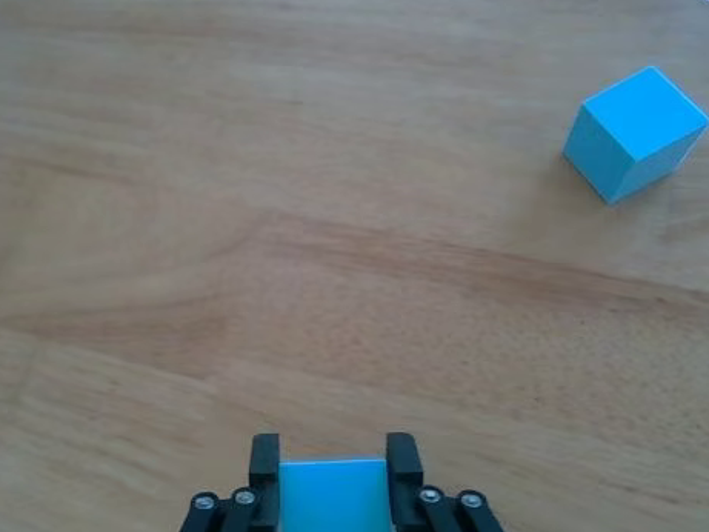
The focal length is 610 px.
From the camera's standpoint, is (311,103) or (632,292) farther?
(311,103)

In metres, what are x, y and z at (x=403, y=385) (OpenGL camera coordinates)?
(0.017, -0.043, -0.217)

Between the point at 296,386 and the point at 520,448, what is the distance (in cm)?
8.0

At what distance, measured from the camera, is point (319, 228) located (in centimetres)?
24.6

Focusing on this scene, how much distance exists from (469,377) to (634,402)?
54 mm

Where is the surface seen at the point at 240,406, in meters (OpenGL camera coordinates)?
(-0.042, -0.052, -0.216)

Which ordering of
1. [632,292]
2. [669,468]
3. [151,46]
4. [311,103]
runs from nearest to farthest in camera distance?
[669,468], [632,292], [311,103], [151,46]

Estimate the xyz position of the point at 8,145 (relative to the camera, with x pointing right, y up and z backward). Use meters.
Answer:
(-0.165, 0.058, -0.276)

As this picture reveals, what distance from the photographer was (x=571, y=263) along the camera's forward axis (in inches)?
9.14

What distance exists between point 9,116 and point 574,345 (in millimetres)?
274

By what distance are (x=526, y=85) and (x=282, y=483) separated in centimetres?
19.7

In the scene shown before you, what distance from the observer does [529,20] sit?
0.929 feet

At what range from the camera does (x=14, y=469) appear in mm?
210

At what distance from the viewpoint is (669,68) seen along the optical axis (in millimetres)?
266

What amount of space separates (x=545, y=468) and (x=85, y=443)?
163 mm

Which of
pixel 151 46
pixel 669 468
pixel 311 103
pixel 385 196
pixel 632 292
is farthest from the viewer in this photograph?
pixel 151 46

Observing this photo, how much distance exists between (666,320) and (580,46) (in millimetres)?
127

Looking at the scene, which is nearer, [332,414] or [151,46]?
[332,414]

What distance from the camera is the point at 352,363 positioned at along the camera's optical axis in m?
0.221

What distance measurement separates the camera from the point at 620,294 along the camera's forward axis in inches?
8.90

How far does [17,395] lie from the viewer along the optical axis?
22.2 centimetres

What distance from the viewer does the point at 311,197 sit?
0.827 ft

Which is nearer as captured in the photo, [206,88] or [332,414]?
[332,414]
